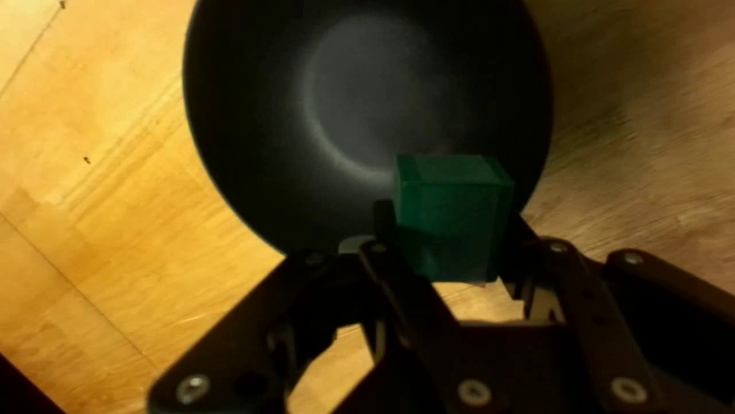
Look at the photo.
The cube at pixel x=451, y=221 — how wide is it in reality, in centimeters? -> 3.7 centimeters
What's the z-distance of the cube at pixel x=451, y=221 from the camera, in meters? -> 0.138 meters
